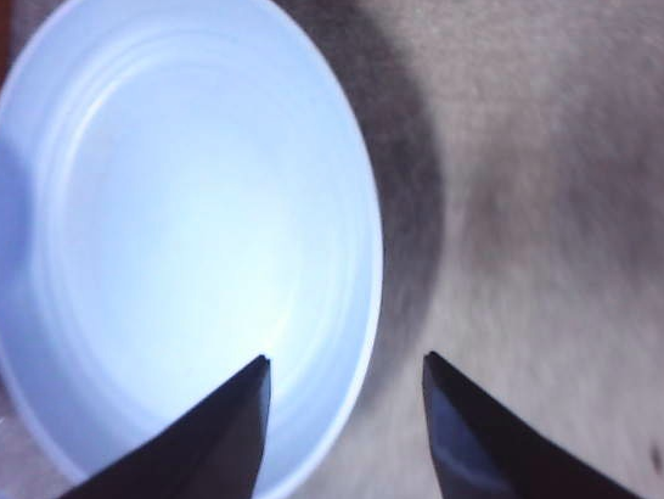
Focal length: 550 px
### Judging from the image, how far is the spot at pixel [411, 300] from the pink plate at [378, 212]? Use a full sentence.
I can't tell, because I don't see any pink plate.

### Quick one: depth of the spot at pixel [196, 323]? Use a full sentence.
The spot at pixel [196, 323] appears at a camera distance of 22.6 centimetres.

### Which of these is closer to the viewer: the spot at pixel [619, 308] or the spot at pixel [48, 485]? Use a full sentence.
Between the spot at pixel [619, 308] and the spot at pixel [48, 485], the one more in the foreground is the spot at pixel [619, 308].

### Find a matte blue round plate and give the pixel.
[91, 107]

